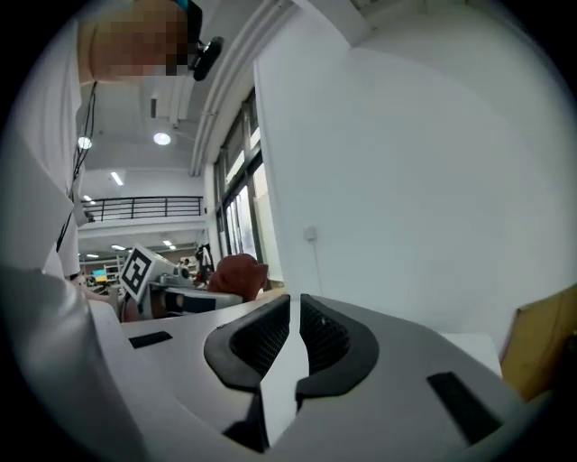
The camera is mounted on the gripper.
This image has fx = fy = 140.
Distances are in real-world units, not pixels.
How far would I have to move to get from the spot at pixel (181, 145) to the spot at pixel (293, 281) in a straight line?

Around 555 cm

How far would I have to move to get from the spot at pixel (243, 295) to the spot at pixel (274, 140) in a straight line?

Around 130 cm

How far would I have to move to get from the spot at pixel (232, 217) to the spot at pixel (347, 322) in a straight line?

Around 323 cm

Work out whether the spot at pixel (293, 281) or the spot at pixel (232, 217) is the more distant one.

The spot at pixel (232, 217)

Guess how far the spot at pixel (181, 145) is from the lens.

Around 342 cm

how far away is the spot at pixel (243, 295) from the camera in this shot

Around 16 cm

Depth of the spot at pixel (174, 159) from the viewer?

Around 355 cm

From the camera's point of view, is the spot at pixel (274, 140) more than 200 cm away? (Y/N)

N

